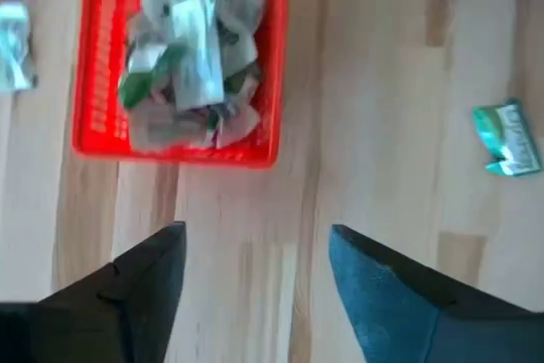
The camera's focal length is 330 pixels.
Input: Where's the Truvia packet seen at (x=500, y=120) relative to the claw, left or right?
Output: Right
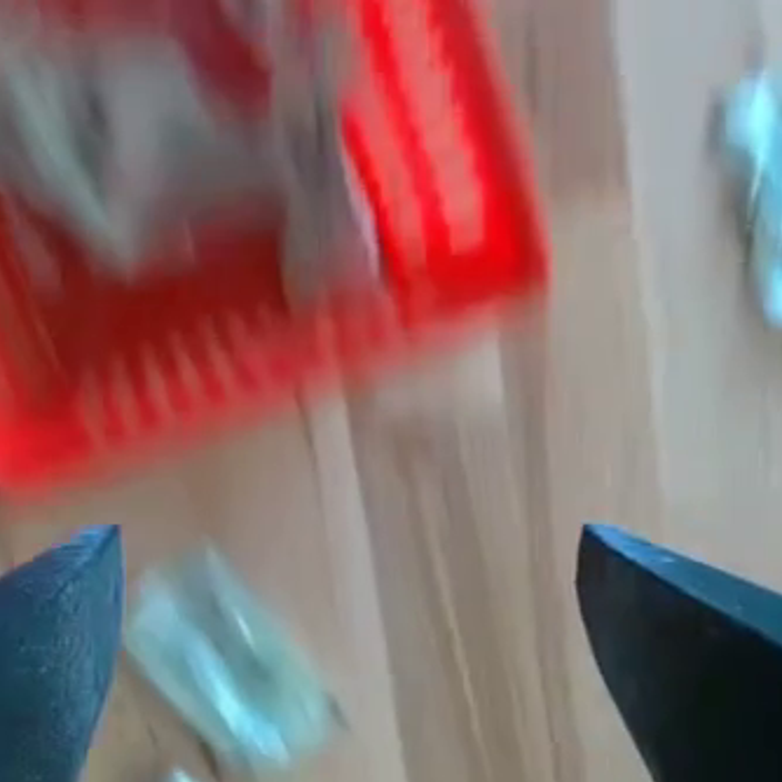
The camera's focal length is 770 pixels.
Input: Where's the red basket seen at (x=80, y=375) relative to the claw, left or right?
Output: Left
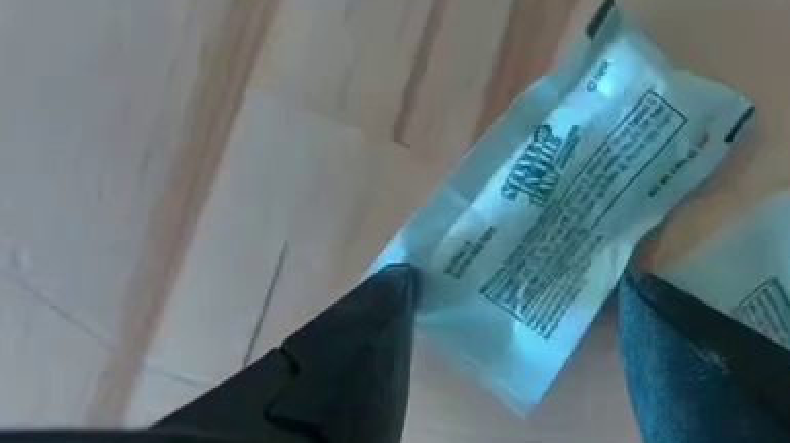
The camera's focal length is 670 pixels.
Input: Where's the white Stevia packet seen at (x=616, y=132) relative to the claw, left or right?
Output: Right
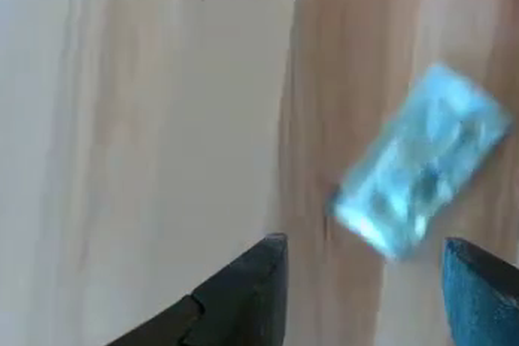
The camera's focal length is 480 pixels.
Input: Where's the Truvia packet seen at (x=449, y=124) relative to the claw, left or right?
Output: Right
